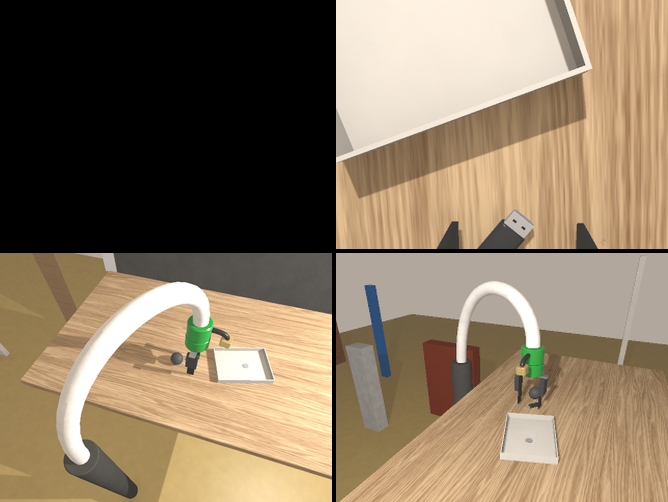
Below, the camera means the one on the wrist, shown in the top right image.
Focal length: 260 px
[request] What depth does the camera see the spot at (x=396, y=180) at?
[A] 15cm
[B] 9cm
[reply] A
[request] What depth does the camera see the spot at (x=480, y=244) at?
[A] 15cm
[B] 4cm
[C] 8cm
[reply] A
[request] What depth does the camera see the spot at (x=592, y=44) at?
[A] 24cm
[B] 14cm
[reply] B
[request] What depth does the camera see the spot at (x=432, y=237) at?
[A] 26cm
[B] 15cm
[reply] B
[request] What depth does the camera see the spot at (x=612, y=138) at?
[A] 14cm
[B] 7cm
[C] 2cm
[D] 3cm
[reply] A
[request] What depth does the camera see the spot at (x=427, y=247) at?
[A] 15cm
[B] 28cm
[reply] A
